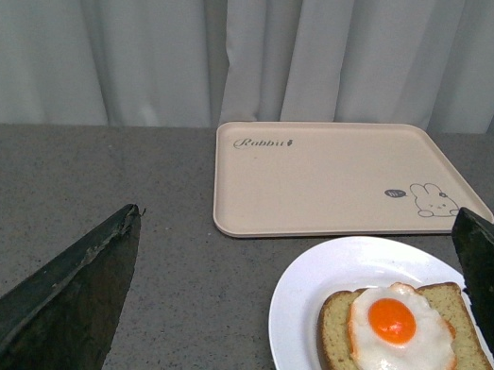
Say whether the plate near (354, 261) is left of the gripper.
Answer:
No
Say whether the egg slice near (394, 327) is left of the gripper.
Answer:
No
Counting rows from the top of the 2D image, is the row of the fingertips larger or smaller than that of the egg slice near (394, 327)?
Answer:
Smaller
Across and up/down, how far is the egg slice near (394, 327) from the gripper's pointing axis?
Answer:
10.5 centimeters right / 22.2 centimeters down
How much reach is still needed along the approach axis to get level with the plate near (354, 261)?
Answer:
About 21.6 centimeters
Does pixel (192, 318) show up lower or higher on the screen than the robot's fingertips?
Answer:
Lower
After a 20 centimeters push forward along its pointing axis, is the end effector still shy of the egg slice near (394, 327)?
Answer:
No
